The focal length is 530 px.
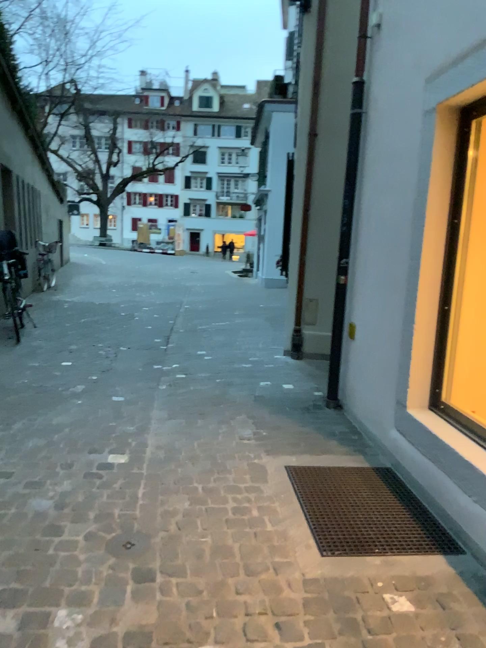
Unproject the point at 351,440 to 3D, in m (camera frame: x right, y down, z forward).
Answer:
(0.75, 0.84, 3.64)

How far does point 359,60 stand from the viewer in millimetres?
4223

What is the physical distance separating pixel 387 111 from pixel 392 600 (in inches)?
120

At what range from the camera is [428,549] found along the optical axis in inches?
92.0

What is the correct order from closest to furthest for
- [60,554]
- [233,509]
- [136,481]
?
[60,554] → [233,509] → [136,481]

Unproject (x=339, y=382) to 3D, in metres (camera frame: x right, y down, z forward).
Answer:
(0.80, 0.54, 4.37)

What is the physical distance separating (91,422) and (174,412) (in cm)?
63

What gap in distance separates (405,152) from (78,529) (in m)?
2.74

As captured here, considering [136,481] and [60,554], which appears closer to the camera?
[60,554]

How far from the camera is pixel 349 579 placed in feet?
6.89

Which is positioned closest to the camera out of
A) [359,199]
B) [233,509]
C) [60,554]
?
[60,554]

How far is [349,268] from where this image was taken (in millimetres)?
4359

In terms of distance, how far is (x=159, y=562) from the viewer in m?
2.14

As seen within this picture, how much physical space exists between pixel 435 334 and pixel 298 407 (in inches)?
59.9

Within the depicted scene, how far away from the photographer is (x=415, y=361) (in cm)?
314

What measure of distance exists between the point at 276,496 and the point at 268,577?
2.26 ft

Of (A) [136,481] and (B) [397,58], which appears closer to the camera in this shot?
(A) [136,481]

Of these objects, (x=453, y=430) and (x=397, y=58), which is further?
(x=397, y=58)

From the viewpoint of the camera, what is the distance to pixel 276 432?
3.70 m

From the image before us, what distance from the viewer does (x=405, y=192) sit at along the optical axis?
10.6 ft

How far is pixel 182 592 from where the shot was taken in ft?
6.44

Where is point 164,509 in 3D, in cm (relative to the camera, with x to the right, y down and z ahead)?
(-37, 92, 256)

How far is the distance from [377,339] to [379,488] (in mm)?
1044
